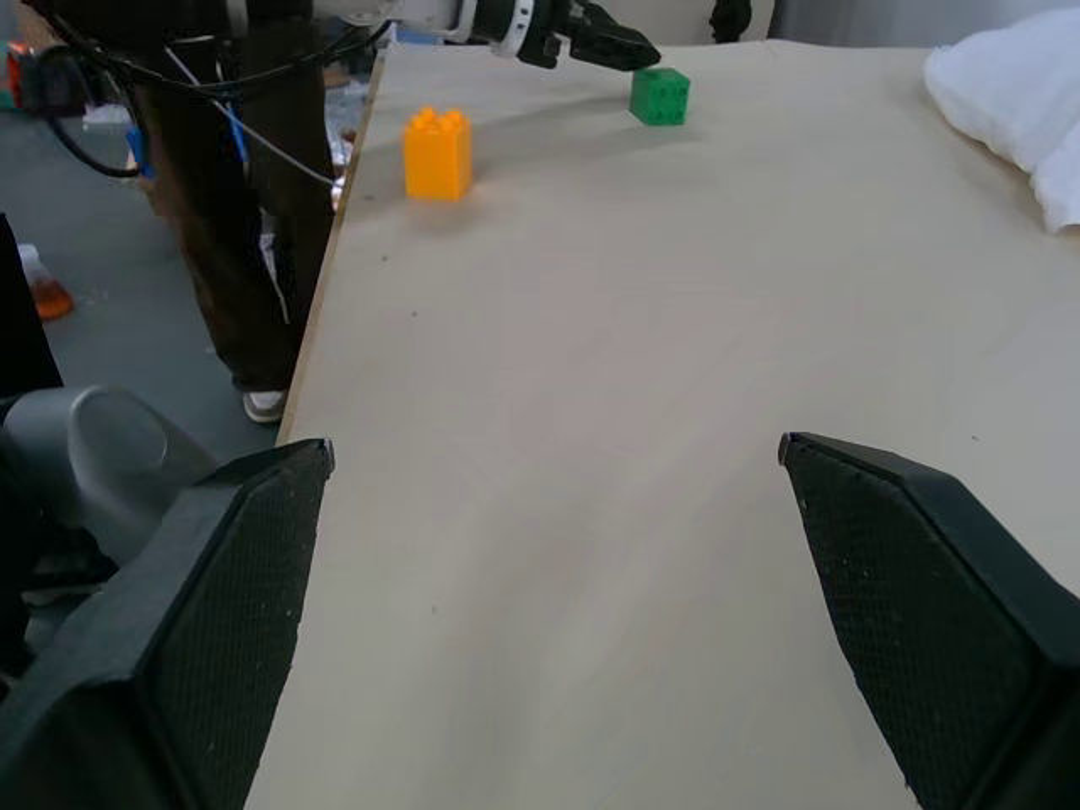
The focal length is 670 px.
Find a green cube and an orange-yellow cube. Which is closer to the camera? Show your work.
Green cube: at (662, 88), depth ≈ 47.2 cm
Orange-yellow cube: at (436, 142), depth ≈ 36.1 cm
Compare the depths: 36.1 < 47.2
Answer: orange-yellow cube
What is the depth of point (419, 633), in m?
0.171
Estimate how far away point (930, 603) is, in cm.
6.7
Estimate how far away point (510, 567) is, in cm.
18.7
